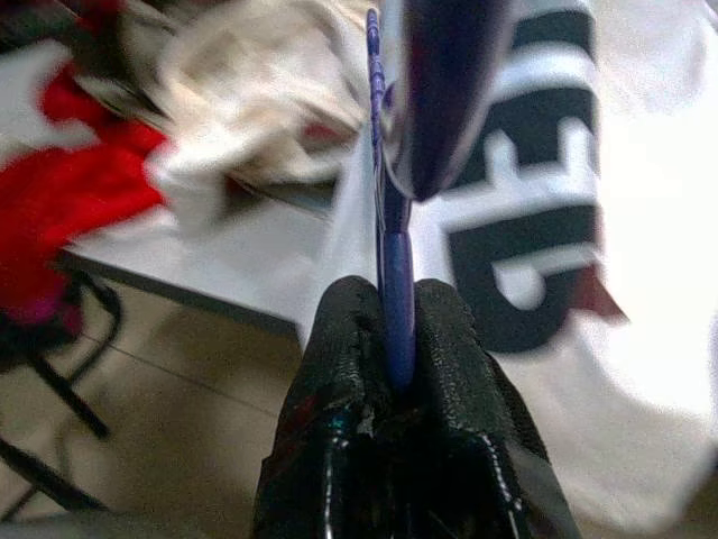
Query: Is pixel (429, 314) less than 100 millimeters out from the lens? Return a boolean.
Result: true
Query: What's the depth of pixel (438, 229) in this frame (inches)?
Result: 8.1 inches
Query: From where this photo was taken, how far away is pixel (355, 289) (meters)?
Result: 0.083 meters
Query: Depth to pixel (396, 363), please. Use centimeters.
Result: 6.9 centimeters
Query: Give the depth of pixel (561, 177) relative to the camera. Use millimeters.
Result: 185 millimeters
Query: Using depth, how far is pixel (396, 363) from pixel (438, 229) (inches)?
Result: 5.7 inches
